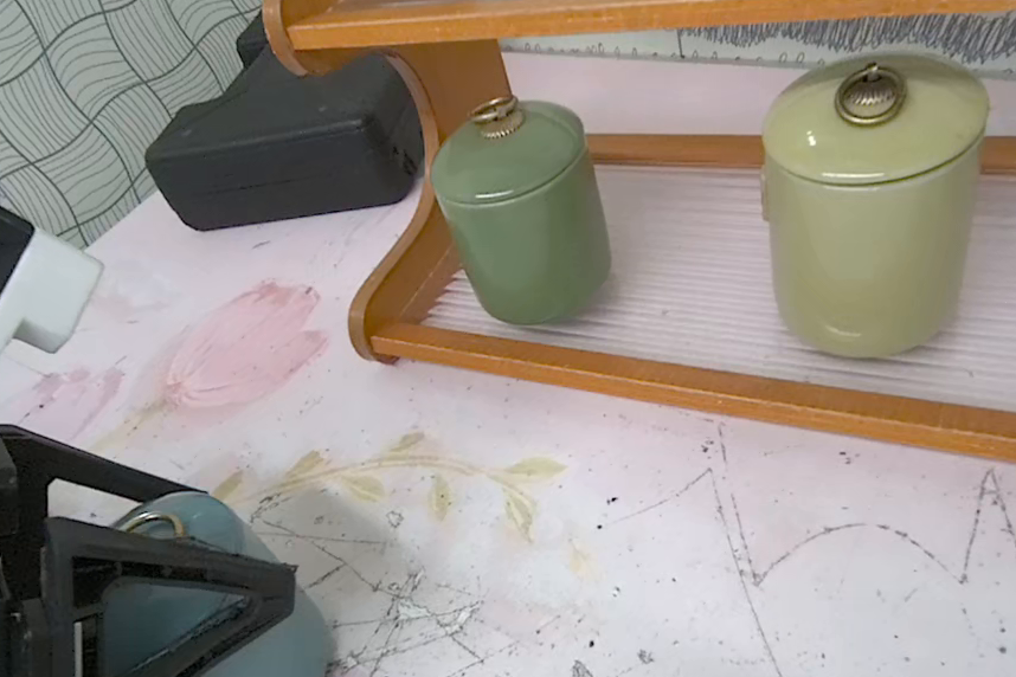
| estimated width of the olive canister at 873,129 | 3 inches |
